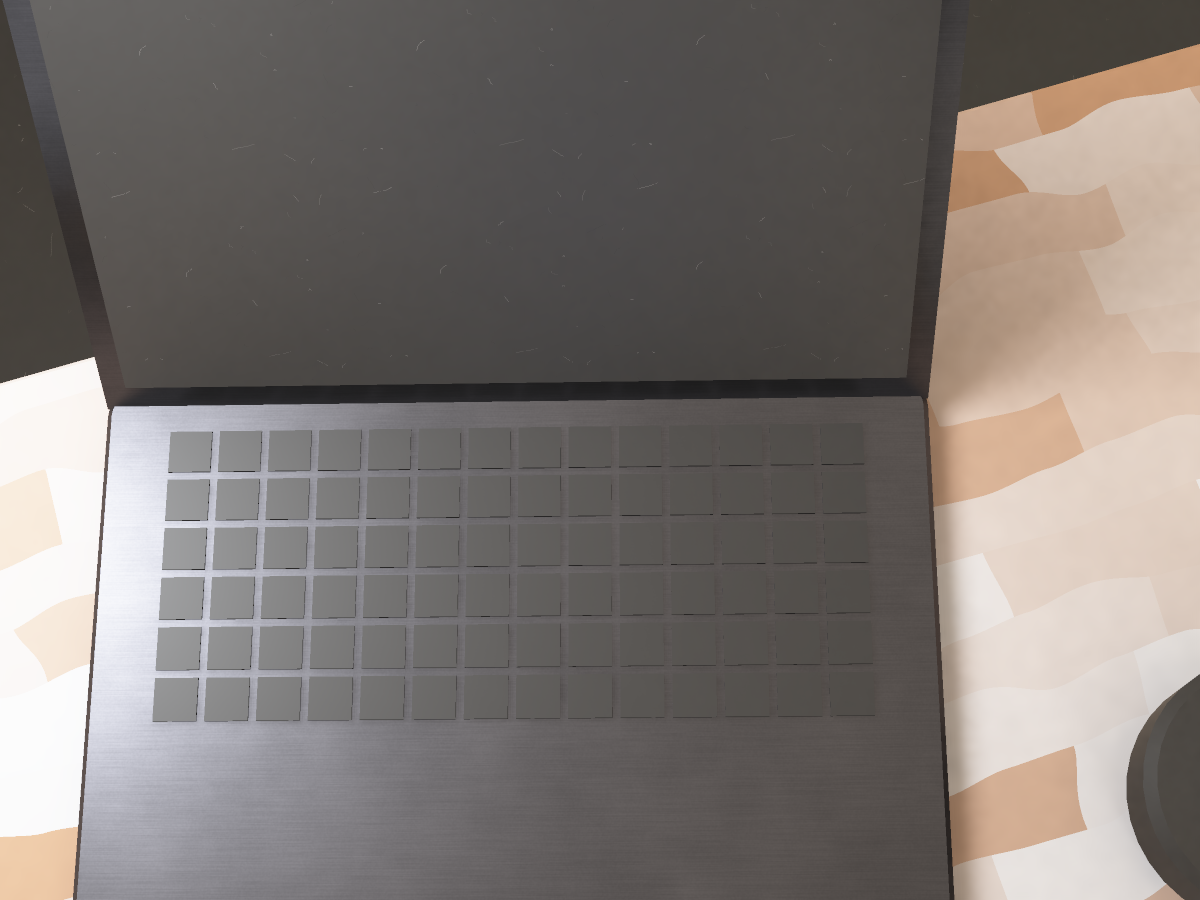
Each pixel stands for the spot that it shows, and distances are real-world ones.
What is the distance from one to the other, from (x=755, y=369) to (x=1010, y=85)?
3.485ft

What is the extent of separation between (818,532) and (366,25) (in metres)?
0.249

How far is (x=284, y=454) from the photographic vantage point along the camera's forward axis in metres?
0.767

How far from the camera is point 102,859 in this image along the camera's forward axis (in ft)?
2.380

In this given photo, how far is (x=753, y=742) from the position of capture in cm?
73.0

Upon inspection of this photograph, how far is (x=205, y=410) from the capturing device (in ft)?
2.541

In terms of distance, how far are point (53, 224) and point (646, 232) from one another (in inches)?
44.45

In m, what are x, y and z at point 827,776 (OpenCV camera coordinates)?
(0.082, 0.117, 0.725)

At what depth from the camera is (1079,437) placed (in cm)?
77.2

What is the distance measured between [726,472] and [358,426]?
0.141 metres

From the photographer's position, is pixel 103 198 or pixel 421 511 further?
pixel 421 511

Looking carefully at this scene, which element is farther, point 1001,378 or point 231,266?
point 1001,378

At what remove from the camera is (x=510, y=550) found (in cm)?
75.4

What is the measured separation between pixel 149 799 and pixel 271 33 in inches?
10.90

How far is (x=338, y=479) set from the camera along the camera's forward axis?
0.764 m

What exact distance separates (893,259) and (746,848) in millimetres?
216

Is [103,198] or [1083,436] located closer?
[103,198]

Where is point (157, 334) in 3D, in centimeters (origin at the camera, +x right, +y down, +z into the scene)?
(-16.4, -4.3, 75.1)

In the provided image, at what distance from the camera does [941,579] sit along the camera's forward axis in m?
0.758

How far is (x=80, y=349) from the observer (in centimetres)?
169.5

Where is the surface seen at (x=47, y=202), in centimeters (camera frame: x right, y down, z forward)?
(-47.4, -21.2, 173.6)
